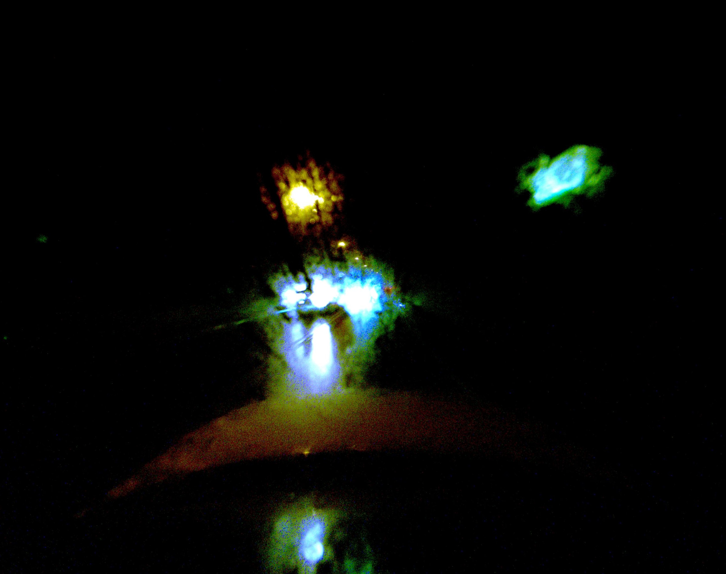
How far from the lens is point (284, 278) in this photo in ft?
70.4

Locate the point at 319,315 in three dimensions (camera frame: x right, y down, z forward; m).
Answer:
(-2.85, 1.72, 15.89)

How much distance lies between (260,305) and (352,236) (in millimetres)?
7462

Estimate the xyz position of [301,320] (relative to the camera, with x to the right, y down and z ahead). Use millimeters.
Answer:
(-3863, 1996, 15846)

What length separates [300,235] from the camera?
17.9 metres

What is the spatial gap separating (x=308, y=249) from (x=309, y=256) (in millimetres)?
3766

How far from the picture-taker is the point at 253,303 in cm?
1627

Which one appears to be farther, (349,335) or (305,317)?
(305,317)

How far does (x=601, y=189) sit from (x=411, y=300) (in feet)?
68.0

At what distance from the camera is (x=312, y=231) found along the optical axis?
17.1 meters

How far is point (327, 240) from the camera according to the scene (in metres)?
20.2

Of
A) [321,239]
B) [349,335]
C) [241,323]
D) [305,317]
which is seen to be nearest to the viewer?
[349,335]

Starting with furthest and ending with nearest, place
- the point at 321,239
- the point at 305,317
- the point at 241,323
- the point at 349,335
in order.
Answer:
the point at 321,239 > the point at 305,317 > the point at 241,323 > the point at 349,335

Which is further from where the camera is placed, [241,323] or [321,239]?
[321,239]

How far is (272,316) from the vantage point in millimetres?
15111

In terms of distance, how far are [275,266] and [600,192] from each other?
1881 cm

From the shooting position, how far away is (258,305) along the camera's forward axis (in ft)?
55.7

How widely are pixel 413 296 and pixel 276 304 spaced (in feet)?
38.2

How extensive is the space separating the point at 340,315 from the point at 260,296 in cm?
594

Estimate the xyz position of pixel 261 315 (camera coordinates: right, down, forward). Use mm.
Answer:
(-5472, 1526, 13934)

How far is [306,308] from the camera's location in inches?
628

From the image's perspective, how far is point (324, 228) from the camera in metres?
15.3

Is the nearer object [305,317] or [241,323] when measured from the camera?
[241,323]
